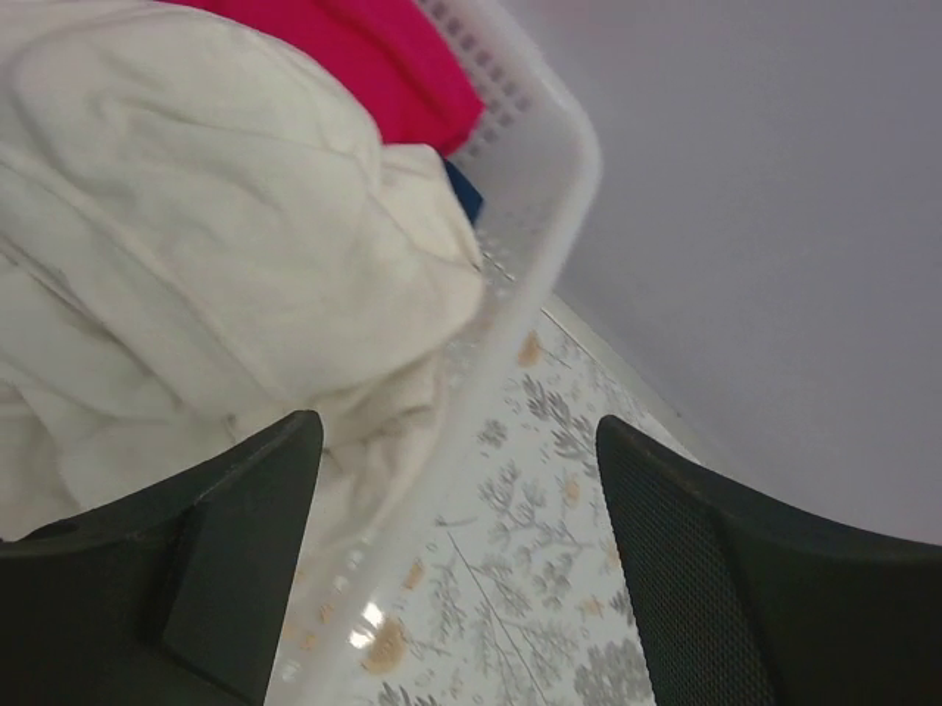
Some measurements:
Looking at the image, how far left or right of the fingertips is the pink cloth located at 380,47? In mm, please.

My estimate is 36 millimeters to the left.

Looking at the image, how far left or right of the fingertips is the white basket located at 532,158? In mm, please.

My estimate is 40 millimeters to the right.

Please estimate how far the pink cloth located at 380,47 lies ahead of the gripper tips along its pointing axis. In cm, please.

It's 19.2 centimeters.

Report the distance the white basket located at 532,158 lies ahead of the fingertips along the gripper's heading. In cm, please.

Approximately 20.9 centimeters.

